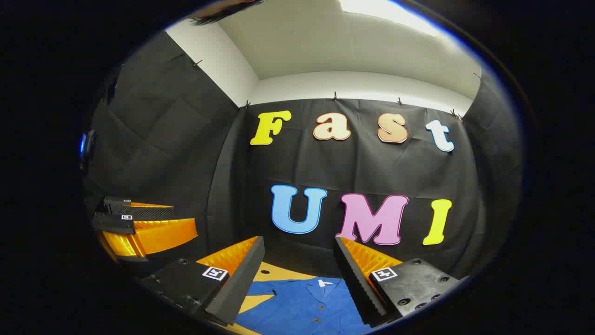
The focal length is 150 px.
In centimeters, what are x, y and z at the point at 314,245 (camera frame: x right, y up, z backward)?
(9.7, -48.1, -75.9)

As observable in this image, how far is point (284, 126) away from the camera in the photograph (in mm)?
1185

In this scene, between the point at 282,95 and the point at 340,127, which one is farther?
the point at 282,95

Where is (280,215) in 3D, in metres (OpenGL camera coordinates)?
(-0.111, -0.310, -0.883)

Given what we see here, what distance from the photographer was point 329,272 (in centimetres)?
67.0

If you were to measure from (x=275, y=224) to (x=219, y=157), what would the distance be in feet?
2.318

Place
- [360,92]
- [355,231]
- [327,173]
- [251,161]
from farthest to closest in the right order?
[360,92] → [251,161] → [327,173] → [355,231]

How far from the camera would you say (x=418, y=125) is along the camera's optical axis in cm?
85.0

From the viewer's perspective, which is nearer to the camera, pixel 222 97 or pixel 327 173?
pixel 327 173

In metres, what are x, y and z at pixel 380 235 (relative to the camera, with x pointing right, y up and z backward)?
(0.448, -0.396, -0.654)

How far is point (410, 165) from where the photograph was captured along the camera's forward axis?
76.1 centimetres

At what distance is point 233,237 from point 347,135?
1183 mm

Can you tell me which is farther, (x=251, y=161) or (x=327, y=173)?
(x=251, y=161)

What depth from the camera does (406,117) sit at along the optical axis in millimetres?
913

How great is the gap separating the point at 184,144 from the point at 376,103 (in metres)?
1.566

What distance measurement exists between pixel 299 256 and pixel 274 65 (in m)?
2.841

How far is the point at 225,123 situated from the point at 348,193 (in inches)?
46.84

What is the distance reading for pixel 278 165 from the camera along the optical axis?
40.71 inches

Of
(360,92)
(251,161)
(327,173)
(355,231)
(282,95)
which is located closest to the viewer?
(355,231)

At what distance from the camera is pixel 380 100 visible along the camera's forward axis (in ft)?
3.621

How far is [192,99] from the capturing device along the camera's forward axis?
2.666 ft

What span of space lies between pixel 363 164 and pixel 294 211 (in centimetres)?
53.0

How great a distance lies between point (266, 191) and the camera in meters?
0.980
